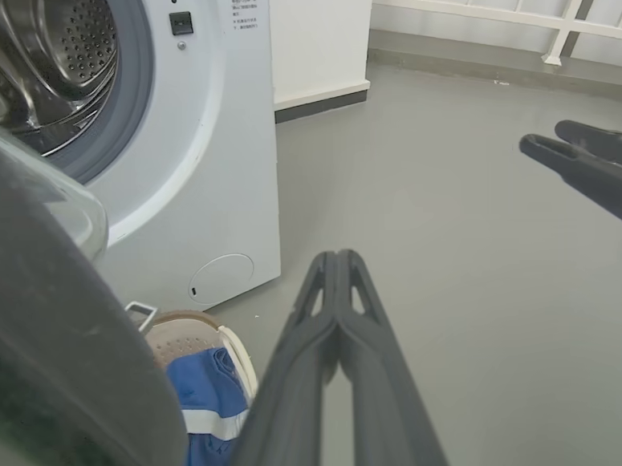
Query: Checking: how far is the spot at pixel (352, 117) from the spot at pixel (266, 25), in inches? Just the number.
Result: 34.5
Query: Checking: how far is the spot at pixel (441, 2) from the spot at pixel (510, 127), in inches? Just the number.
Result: 30.1
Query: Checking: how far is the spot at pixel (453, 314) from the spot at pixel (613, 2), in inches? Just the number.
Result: 63.1
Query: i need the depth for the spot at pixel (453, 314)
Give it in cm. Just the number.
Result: 72.6
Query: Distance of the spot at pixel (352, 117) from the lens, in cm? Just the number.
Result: 129.6
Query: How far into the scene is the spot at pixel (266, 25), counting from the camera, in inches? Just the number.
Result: 17.8
